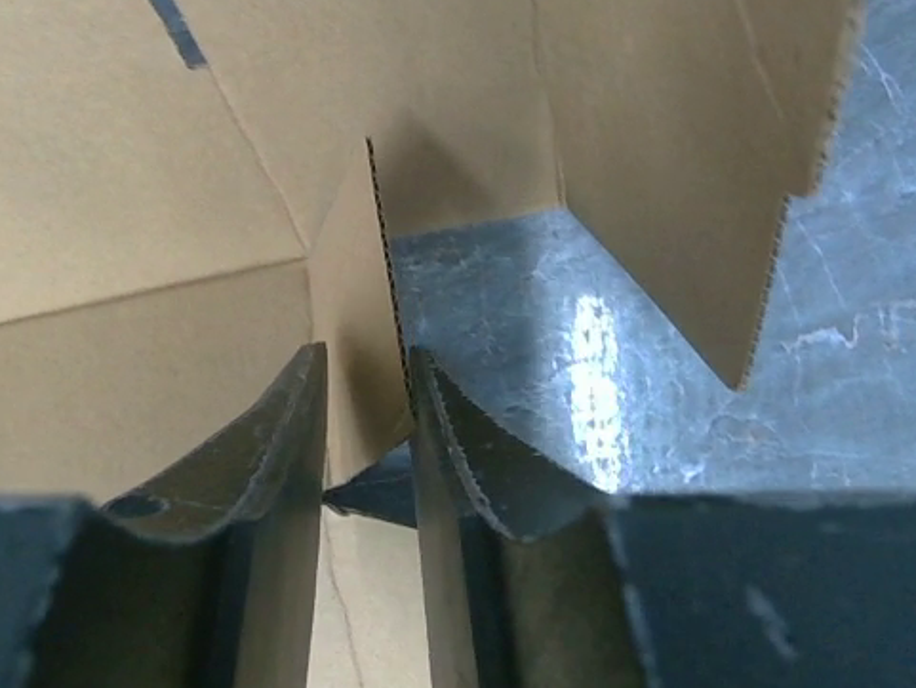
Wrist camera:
Q: Report fingertip-to-plain brown paper box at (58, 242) range. In m, please. Number only.
A: 0.083
